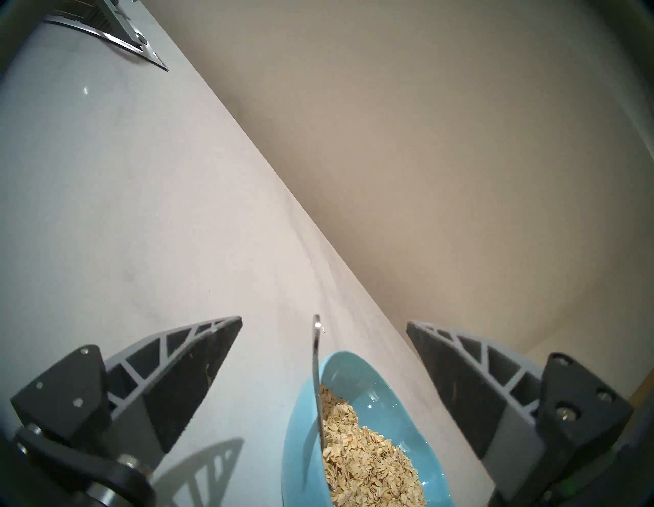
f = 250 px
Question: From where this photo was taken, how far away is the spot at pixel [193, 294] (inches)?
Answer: Roughly 7.3 inches.

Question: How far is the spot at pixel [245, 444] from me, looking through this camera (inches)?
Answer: It's 5.5 inches away.

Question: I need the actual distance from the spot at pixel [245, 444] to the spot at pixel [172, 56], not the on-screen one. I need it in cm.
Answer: About 86.5 centimeters.

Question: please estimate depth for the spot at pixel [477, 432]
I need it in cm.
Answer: 6.3 centimeters from the camera.

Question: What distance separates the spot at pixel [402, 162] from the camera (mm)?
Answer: The depth is 874 millimeters.

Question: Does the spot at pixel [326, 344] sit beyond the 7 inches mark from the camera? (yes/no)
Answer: Yes

